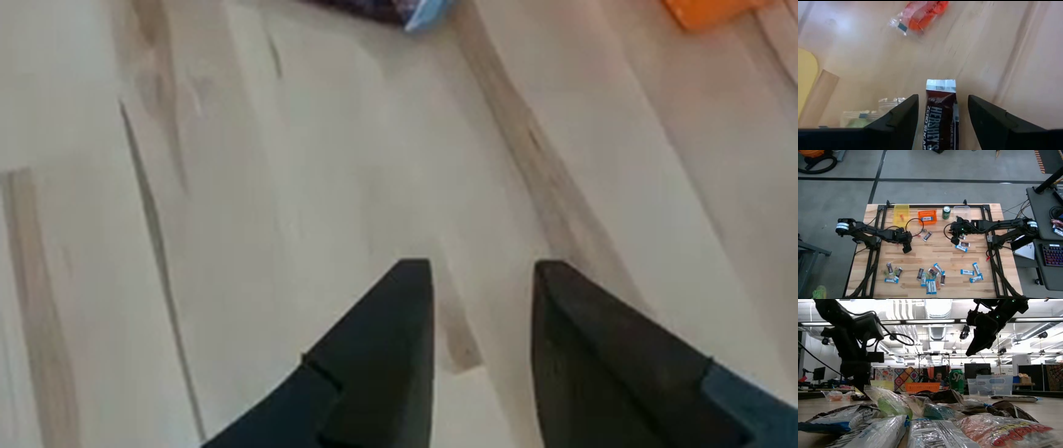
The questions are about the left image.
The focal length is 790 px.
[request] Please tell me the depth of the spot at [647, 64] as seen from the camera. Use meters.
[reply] About 0.281 meters.
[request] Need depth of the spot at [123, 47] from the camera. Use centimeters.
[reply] About 28.3 centimeters.
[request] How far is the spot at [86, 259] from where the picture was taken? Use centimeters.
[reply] About 25.8 centimeters.
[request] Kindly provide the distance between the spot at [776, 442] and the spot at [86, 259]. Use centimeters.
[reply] About 23.5 centimeters.
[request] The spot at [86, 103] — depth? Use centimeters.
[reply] About 27.6 centimeters.
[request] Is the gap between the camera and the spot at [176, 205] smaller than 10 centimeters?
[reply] No.
